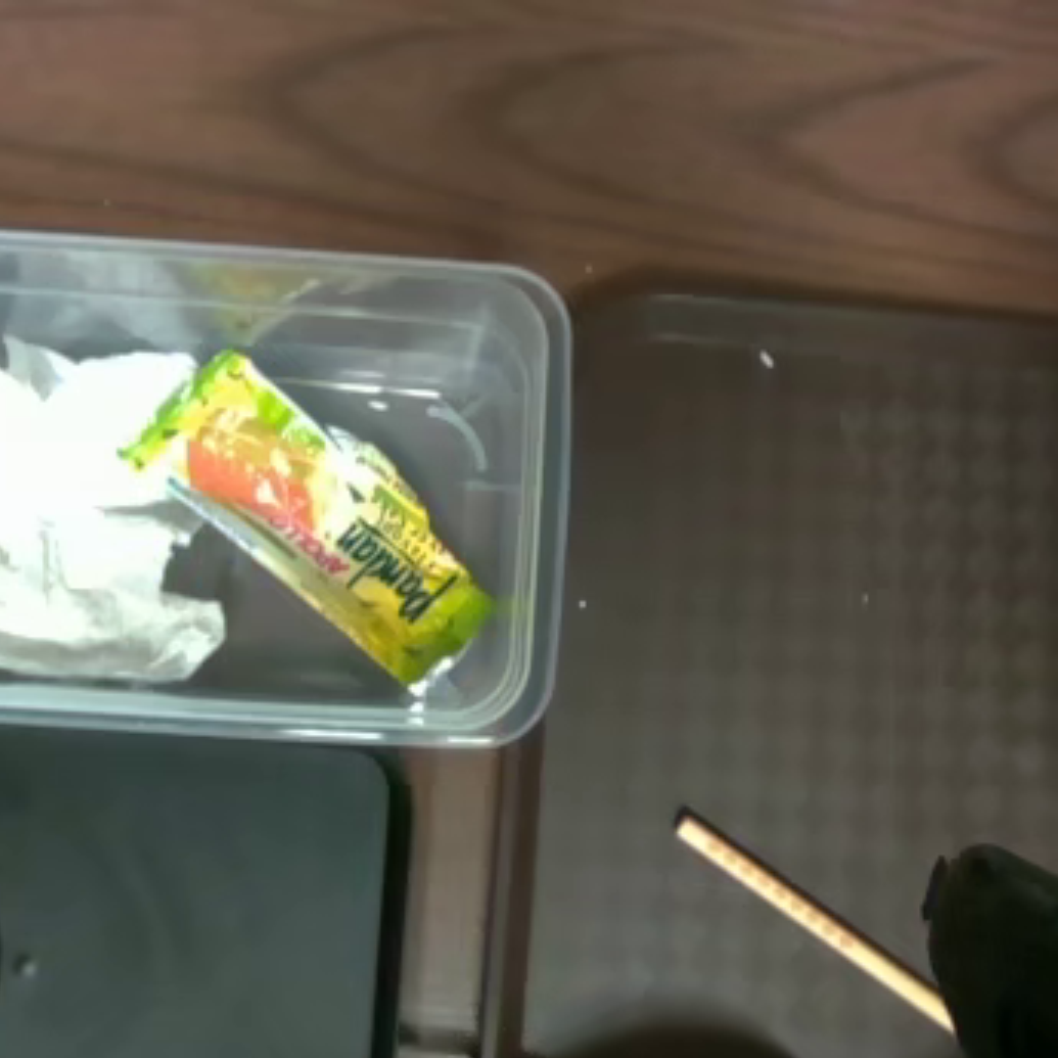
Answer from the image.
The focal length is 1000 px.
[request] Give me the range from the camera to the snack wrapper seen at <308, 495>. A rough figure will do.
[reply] 35 cm
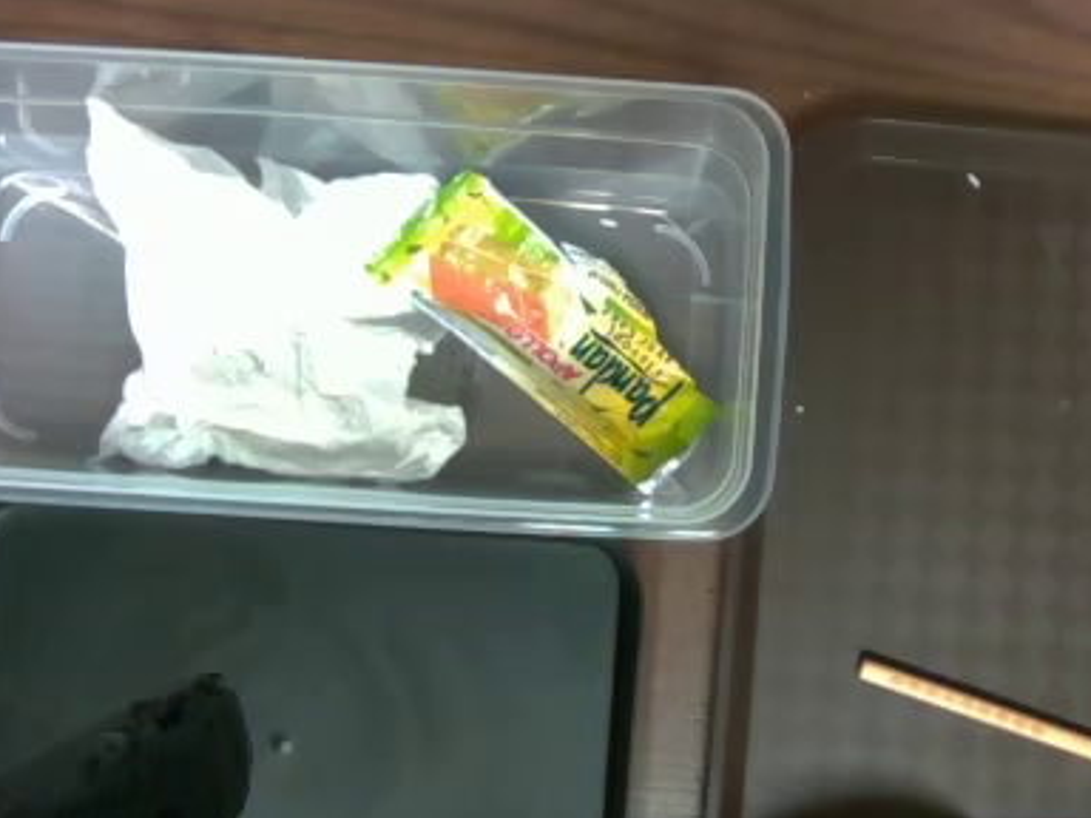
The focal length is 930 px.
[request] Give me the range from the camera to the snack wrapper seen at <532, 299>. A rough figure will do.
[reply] 35 cm
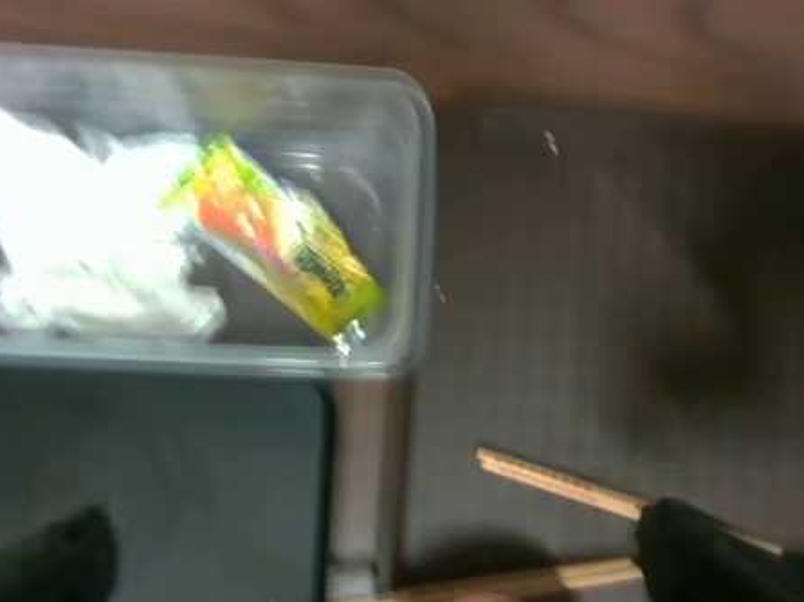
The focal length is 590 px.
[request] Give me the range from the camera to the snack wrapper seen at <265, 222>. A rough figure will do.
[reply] 34 cm
